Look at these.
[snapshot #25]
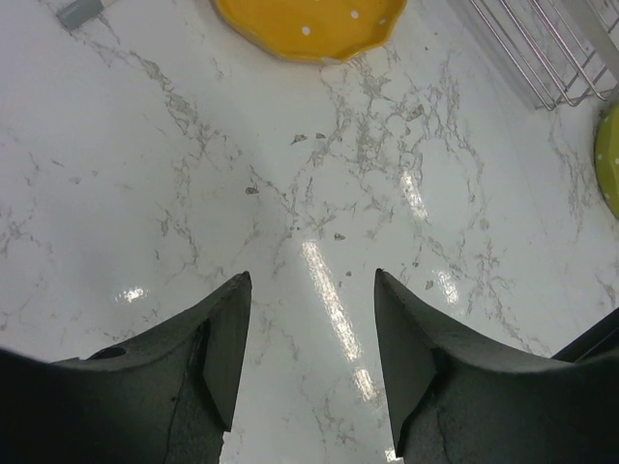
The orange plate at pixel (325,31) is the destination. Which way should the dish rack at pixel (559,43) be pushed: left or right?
left
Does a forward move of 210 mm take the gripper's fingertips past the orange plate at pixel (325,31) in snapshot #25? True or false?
False.
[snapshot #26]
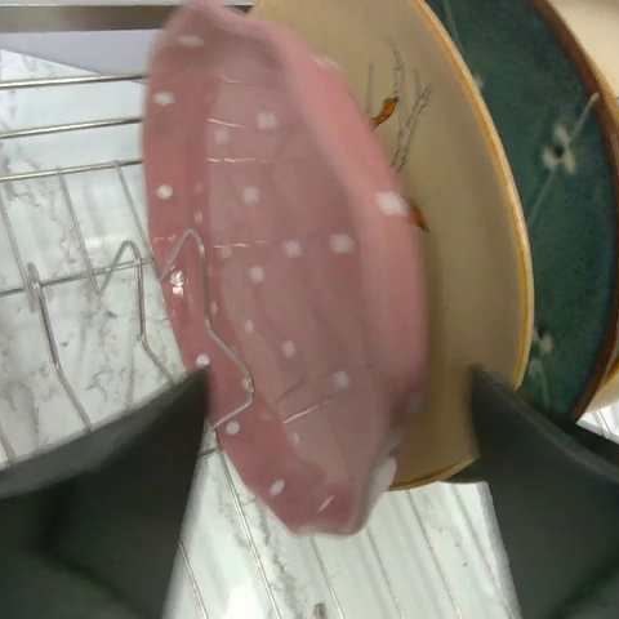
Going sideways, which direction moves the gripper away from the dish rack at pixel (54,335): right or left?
right
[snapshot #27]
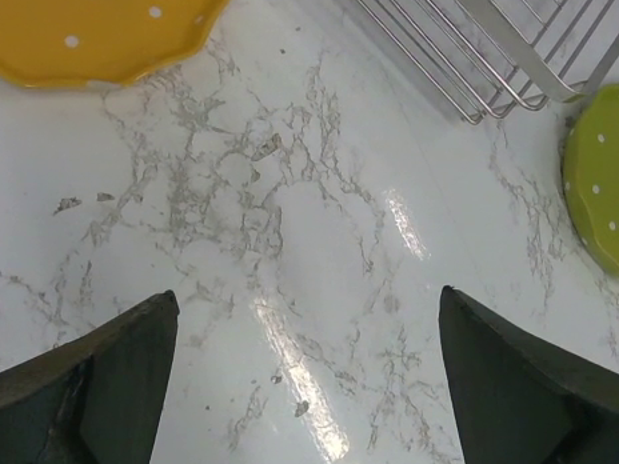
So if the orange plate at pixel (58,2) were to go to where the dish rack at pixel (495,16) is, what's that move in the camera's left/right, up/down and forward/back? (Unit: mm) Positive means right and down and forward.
+247, +12, -7
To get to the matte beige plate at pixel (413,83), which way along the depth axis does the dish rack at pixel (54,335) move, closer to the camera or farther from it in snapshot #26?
closer
